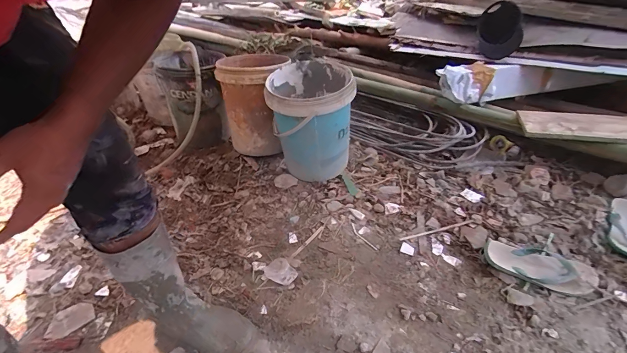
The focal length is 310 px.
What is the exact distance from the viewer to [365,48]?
193.7 cm

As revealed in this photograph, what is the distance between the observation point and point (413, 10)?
6.594ft

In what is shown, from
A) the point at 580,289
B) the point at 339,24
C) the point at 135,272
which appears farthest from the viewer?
the point at 339,24

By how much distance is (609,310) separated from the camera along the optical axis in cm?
78.6

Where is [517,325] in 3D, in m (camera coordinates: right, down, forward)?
(0.506, 0.371, 0.774)

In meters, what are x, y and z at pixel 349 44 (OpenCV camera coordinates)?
(0.240, -0.878, 2.077)

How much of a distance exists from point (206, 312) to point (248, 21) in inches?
92.18

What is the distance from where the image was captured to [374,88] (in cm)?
158.2

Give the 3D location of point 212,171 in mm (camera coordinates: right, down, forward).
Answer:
(-414, -20, 1284)

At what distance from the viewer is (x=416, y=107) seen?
1.422 metres

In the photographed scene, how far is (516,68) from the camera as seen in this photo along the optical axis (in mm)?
1385

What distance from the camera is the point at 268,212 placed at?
3.644 ft

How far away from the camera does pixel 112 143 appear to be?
0.480 meters

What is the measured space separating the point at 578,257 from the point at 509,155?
1.874 feet

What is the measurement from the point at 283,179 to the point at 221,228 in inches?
12.21

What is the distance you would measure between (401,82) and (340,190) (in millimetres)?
747

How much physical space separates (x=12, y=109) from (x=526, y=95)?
170.7 cm

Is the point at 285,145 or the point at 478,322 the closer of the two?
the point at 478,322

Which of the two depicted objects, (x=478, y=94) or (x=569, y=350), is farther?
(x=478, y=94)

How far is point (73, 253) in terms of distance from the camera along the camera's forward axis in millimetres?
992

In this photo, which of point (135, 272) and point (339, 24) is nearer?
point (135, 272)

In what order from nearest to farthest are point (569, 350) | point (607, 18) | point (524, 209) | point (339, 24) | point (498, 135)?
point (569, 350), point (524, 209), point (498, 135), point (607, 18), point (339, 24)

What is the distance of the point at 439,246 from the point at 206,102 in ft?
3.475
